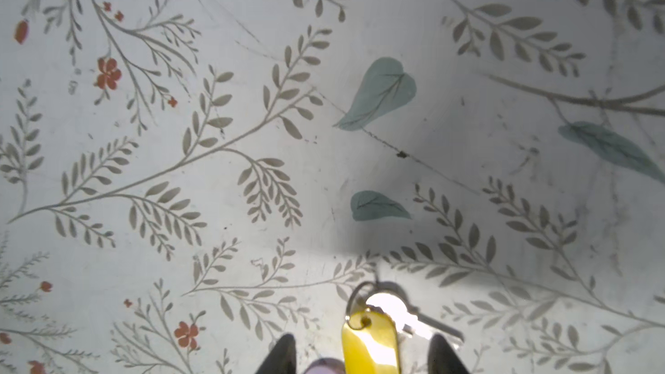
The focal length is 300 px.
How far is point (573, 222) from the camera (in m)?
0.105
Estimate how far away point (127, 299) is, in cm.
14.4
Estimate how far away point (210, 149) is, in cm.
12.7
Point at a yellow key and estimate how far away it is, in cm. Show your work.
Location: (370, 353)
Edge pixels: (346, 372), (399, 367)
Size in pixels = sqrt((399 - 346)**2 + (372 - 367)**2) = 53 px
Real size ~ 2.2 cm
Depth = focal length * real size / size in pixels = 300 * 2.2 / 53 = 12.5 cm
